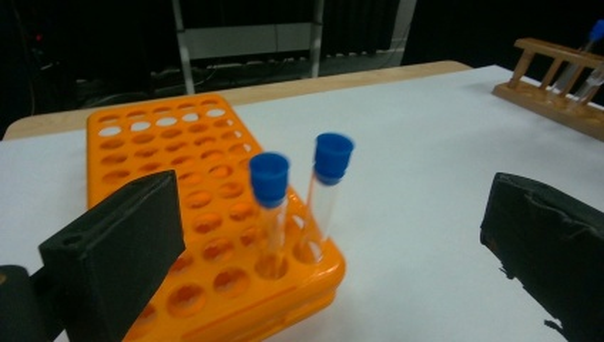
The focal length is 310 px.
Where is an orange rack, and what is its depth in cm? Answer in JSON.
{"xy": [214, 302], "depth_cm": 14.8}
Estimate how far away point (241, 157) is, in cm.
24.2
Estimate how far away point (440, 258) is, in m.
0.236
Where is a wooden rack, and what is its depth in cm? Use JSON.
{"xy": [523, 91], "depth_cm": 48.0}
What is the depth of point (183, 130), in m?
0.268
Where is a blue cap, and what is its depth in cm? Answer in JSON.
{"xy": [269, 166], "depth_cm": 12.3}
